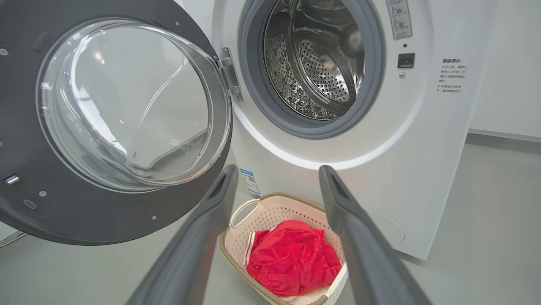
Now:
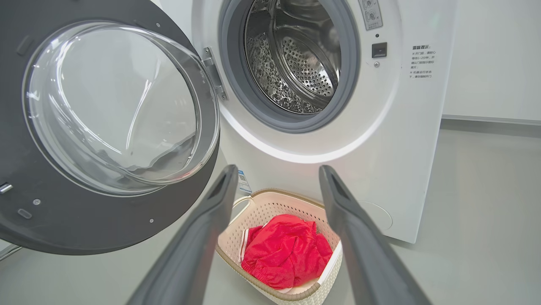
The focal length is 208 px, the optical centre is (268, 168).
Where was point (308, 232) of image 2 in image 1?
[316, 241]
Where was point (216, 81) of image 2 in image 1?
[232, 81]
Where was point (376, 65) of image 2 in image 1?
[401, 76]
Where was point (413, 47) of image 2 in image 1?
[443, 60]
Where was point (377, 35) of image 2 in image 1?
[405, 45]
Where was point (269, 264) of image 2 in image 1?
[274, 271]
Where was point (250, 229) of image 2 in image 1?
[257, 233]
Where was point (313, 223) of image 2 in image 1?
[322, 231]
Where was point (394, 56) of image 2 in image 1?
[421, 67]
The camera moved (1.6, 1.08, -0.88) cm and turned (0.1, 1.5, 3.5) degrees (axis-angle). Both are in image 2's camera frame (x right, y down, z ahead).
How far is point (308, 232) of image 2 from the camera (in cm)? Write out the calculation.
Same point in image 1: (316, 241)
Lens distortion: small
Corrected for the turn = (316, 241) rotated by (-0.1, -1.5, -3.5) degrees = (315, 238)
Disparity in x = 315 - 308 = 7 px, too small to triangulate
Estimated depth: about 52.6 cm
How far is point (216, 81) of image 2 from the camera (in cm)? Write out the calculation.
Same point in image 1: (232, 81)
Lens distortion: small
Corrected for the turn = (232, 81) rotated by (-0.1, -1.5, -3.5) degrees = (221, 84)
Disparity in x = 221 - 216 = 5 px, too small to triangulate
Estimated depth: about 55.1 cm
